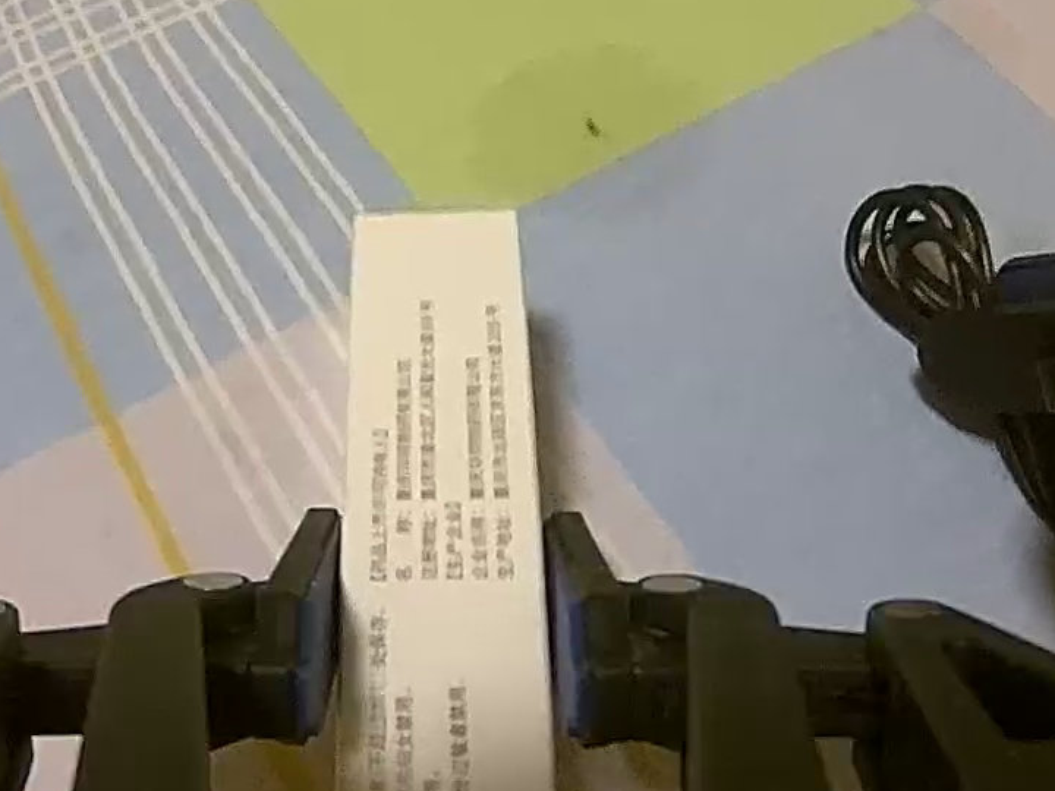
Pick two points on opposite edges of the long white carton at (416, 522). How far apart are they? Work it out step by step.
Physical span ≈ 2.5 cm
Edge pixels: (343, 524), (541, 519)
Span in the image = sqrt((541 - 343)^2 + (524 - 519)^2) = 198 px
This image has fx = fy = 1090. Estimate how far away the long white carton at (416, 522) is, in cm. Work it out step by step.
Depth = focal length * physical span / span in the image = 1090 * 2.5 / 198 = 13.8 cm
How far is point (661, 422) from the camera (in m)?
0.19
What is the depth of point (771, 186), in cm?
22.6
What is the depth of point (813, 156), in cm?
23.2
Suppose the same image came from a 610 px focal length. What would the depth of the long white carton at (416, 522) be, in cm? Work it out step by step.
Depth = focal length * physical span / span in the image = 610 * 2.5 / 198 = 7.7 cm
